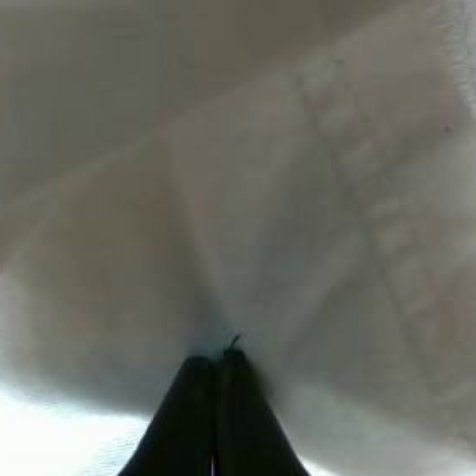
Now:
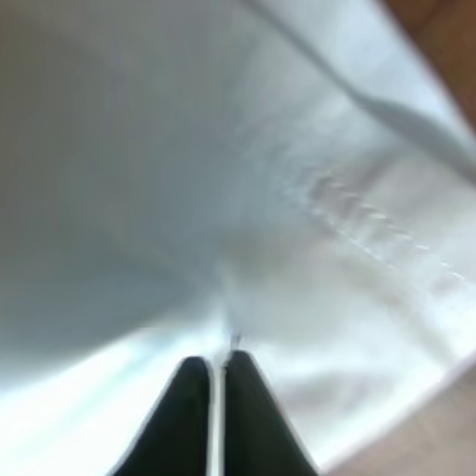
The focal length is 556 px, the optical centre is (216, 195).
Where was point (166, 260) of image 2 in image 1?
out of view
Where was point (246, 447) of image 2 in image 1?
on the gripper
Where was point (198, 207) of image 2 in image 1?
out of view
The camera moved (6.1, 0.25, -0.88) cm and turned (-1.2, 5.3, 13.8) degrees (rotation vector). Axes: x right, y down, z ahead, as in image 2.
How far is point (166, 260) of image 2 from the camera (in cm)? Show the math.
Match in image 1: out of view, so can't triangulate
Depth ≈ 10.4 cm
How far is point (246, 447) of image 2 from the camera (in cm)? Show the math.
Match in image 1: it moves with the camera, so can't triangulate
Depth ≈ 6.4 cm
